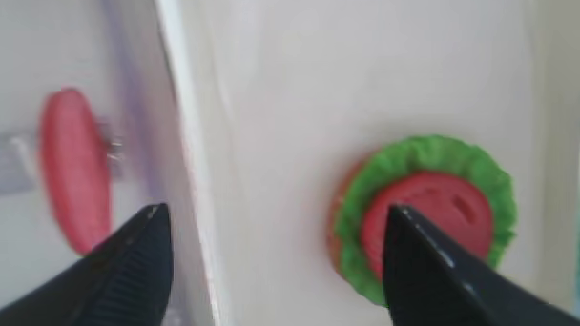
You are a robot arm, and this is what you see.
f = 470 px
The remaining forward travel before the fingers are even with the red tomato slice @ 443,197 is 6 inches.
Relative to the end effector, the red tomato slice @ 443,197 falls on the right.
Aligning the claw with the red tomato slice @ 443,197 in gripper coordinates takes 4 inches right and 3 inches down.
